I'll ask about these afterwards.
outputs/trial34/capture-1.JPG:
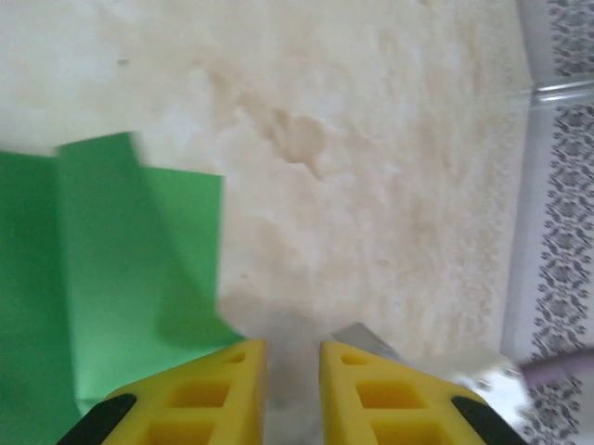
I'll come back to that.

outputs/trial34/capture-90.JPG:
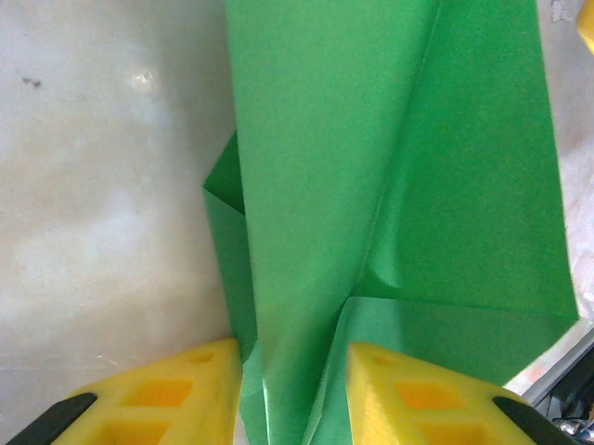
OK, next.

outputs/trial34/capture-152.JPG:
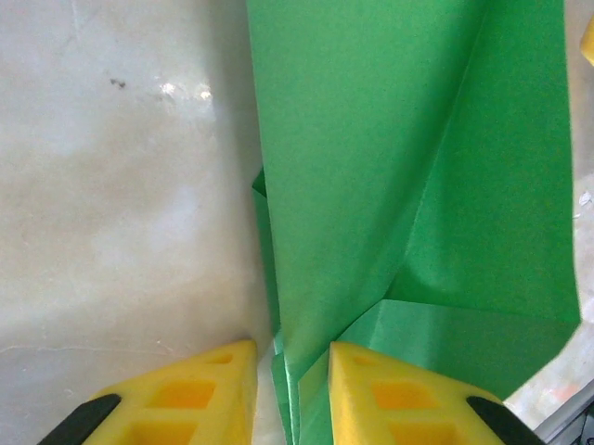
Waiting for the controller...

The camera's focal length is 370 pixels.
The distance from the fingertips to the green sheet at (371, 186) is 4.8 centimetres.
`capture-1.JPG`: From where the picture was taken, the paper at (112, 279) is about 11.0 centimetres away.
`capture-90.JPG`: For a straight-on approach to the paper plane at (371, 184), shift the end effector 1.8 centimetres to the right and 4.3 centimetres up.
